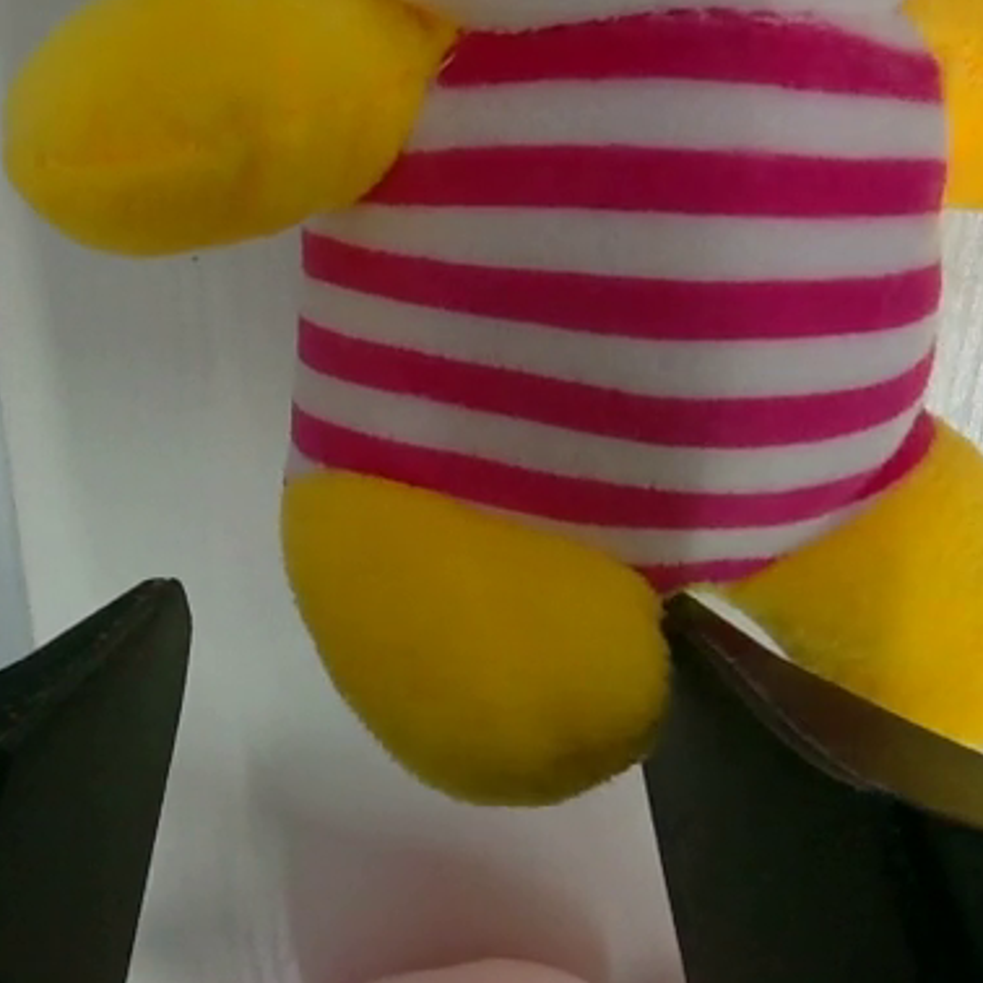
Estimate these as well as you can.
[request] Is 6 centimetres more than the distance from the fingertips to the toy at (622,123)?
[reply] no
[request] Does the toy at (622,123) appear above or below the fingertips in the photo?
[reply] above
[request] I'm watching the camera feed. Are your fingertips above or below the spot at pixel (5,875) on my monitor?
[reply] above
